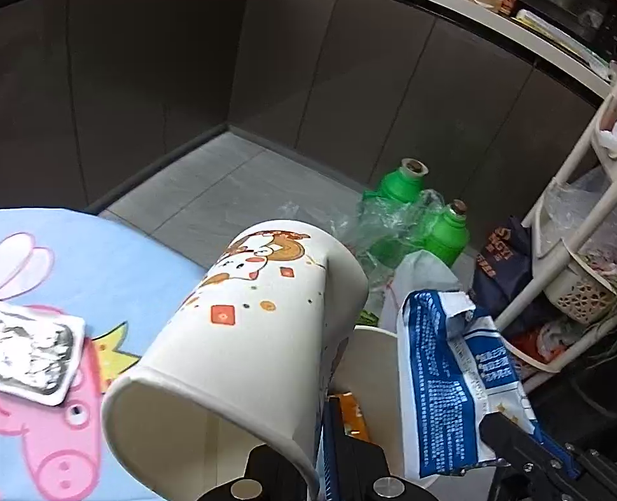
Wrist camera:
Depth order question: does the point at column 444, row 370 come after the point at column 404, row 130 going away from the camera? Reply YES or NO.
NO
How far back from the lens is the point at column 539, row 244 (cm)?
Around 77.1 cm.
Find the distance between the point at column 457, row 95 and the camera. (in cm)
It's 103.6 cm away.
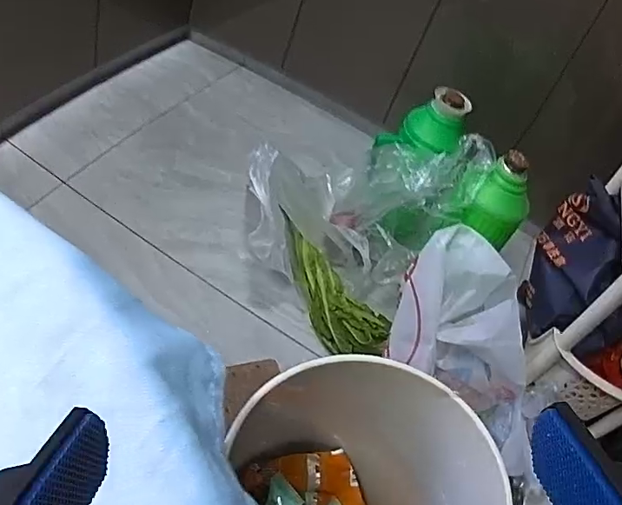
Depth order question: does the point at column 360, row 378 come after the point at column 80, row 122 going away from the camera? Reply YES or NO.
NO
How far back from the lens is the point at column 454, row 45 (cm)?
Around 107.3 cm.
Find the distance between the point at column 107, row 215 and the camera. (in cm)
It's 96.8 cm away.
